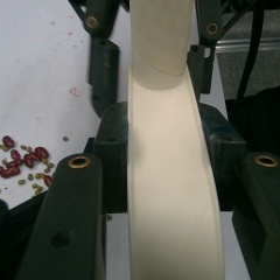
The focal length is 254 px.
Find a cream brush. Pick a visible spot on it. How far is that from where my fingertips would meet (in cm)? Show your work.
Where the fingertips would meet: pixel (157, 129), depth ≈ 10.8 cm
Cream brush: pixel (173, 175), depth ≈ 7.9 cm
Forward = object depth − fingertip depth = 7.9 − 10.8 = -2.9 cm
Right of the fingertips ≈ 0.4 cm
Down from the fingertips ≈ 1.6 cm
Distance = √(forward² + right² + down²) = √((-2.9)² + 0.4² + 1.6²) = 3.3 cm
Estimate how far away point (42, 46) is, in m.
0.317
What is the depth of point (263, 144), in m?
0.286
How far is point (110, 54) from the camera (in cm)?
14.0
